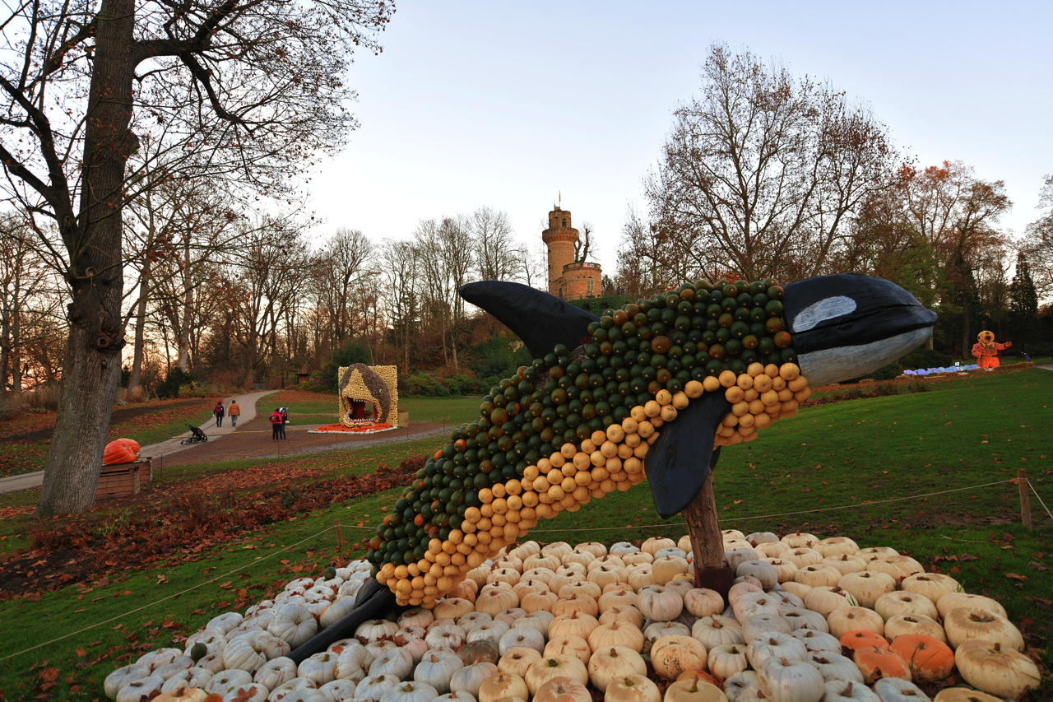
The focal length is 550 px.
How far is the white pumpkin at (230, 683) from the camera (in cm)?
388.7
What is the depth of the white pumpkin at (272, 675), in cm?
403.5
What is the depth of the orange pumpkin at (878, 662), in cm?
342.0
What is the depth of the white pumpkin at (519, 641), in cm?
418.4
